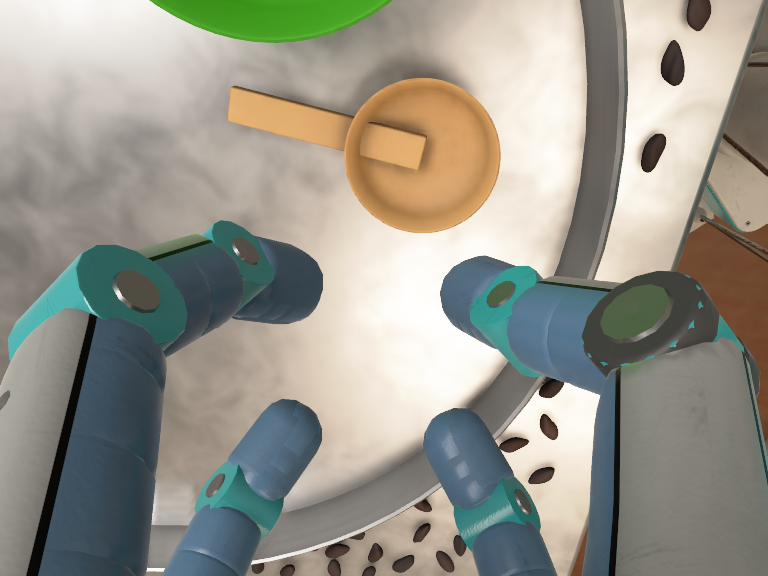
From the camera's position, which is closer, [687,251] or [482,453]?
[482,453]

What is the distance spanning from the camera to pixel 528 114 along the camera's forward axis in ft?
1.51

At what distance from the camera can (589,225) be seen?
1.547 ft

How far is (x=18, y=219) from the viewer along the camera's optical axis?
1.717ft

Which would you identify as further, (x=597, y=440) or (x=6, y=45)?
(x=6, y=45)

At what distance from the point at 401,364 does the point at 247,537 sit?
0.47 meters

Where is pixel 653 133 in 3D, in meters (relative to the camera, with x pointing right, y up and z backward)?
(0.222, 0.127, -0.472)

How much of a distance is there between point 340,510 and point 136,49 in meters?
0.51

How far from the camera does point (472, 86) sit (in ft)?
1.48

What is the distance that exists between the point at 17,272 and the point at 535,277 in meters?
0.59

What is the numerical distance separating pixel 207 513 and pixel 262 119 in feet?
1.29

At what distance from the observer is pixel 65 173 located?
50.0cm

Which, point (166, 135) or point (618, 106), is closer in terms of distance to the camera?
point (618, 106)

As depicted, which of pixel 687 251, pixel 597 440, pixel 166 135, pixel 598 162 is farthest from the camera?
pixel 687 251

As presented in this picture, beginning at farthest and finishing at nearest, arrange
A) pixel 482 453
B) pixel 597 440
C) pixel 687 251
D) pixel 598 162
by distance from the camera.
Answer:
pixel 687 251 → pixel 598 162 → pixel 482 453 → pixel 597 440

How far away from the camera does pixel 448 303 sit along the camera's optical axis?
0.358 feet

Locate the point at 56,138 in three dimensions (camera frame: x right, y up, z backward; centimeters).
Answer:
(-27.8, 12.7, -48.6)

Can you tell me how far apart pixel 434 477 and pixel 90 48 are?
0.50m

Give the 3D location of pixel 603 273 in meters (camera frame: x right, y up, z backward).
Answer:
(0.204, 0.013, -0.533)

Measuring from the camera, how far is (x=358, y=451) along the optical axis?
63.8 cm

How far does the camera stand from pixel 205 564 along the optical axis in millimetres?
109

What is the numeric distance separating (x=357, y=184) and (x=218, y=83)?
13.7 centimetres

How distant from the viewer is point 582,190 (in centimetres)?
48.0
